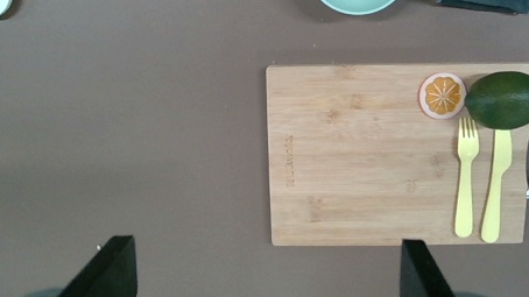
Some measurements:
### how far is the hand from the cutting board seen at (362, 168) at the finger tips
It's 41.9 centimetres.

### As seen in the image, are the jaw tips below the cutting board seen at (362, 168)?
Yes.

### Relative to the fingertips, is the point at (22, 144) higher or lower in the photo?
In the photo, the point at (22, 144) appears higher than the fingertips.

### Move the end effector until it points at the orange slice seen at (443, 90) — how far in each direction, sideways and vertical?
Translate 18.5 centimetres right and 1.0 centimetres up.

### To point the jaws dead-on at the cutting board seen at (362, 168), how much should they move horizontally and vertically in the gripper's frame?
Move 9.1 centimetres right and 9.1 centimetres down.

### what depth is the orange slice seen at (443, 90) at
About 54.6 centimetres from the camera.

